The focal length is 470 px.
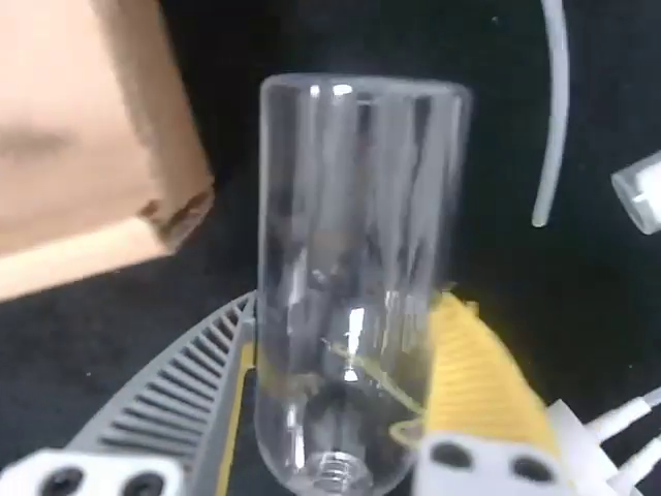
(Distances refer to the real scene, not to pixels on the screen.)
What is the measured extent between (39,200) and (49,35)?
0.04 metres

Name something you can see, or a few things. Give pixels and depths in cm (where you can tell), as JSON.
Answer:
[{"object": "clear bottle", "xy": [356, 259]}, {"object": "cardboard box", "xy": [104, 135], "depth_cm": 12.4}]

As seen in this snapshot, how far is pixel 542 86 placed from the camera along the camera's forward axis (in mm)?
124

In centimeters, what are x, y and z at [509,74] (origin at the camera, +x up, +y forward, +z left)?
(4.3, 12.3, -5.0)

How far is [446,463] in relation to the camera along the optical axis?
0.07 metres

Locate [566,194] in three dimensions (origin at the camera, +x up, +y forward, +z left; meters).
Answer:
(0.013, 0.130, -0.068)

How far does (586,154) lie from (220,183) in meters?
0.10

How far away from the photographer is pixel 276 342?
3.92 inches

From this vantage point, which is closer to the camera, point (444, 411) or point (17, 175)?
point (444, 411)

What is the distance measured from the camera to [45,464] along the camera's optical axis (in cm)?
7.1

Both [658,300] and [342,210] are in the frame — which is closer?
[342,210]

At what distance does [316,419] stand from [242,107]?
0.08 m

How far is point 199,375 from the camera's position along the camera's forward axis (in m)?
0.10

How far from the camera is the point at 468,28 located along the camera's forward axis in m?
0.12

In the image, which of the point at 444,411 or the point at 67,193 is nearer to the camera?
the point at 444,411

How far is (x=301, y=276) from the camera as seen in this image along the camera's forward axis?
0.10 metres

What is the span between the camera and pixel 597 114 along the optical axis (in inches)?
4.94

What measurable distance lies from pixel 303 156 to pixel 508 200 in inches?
2.65
